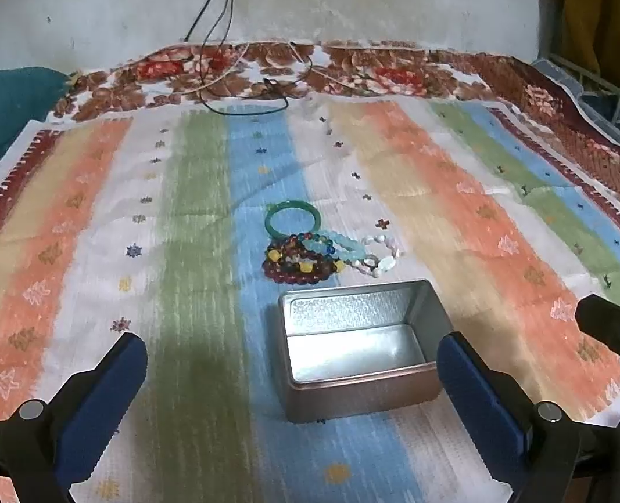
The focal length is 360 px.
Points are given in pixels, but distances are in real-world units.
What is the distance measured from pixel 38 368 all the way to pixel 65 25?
41.33 inches

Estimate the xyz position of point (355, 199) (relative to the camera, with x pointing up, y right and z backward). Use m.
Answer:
(0.075, 0.068, -0.517)

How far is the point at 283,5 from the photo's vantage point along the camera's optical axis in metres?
0.88

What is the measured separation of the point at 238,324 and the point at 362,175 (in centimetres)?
32.8

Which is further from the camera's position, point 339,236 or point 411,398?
point 339,236

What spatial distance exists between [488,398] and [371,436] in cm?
22.4

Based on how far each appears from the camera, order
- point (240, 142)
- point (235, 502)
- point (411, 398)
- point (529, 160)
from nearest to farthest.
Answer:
point (235, 502) < point (411, 398) < point (240, 142) < point (529, 160)

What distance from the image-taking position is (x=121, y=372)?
90 mm

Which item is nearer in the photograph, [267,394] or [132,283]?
[267,394]

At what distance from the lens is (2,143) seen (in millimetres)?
550

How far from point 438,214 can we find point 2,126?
0.93 metres

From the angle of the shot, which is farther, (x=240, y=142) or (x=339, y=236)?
(x=240, y=142)

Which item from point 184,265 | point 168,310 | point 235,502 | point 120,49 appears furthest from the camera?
point 120,49

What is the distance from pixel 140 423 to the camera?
256 millimetres

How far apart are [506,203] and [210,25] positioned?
930 mm

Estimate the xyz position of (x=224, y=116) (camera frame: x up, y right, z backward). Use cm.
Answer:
(28.8, -18.1, -70.9)

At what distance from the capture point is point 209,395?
286 millimetres

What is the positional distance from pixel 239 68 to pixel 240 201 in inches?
23.82

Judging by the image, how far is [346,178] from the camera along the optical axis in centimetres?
55.0

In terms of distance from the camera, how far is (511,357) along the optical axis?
325 mm

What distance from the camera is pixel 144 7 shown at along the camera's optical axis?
785mm

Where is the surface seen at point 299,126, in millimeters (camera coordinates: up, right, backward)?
(252, -20, -687)

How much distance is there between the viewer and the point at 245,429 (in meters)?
0.27
